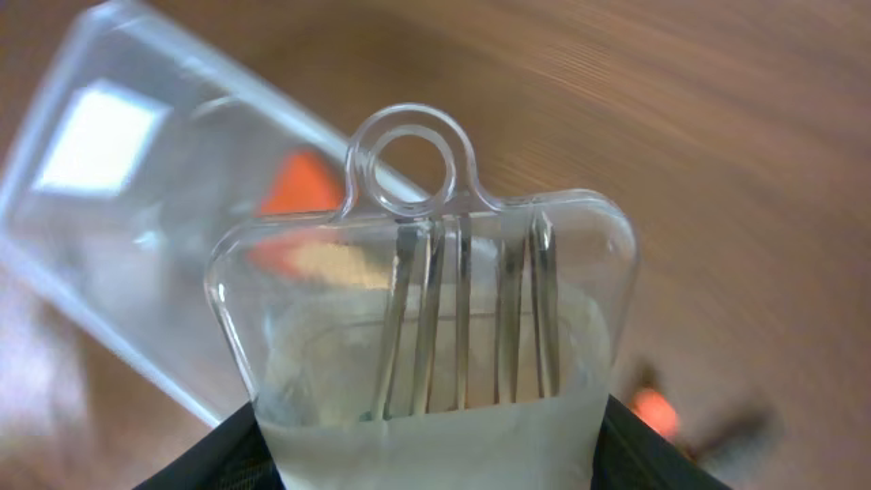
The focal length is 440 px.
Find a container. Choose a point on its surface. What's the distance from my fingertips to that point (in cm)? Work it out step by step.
Where the fingertips would meet: pixel (430, 405), depth ≈ 9.5 cm
Container: pixel (155, 142), depth ≈ 39.0 cm
Ahead = object depth - fingertip depth = 39.0 - 9.5 = 29.5 cm
Right of the fingertips ≈ -24.6 cm
Down from the fingertips ≈ -12.5 cm
Total distance = sqrt(ahead^2 + right^2 + down^2) = sqrt(29.5^2 + (-24.6)^2 + (-12.5)^2) = 40.4 cm
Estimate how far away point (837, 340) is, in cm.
29.1
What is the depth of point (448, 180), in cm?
33.0
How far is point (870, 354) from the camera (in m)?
0.288
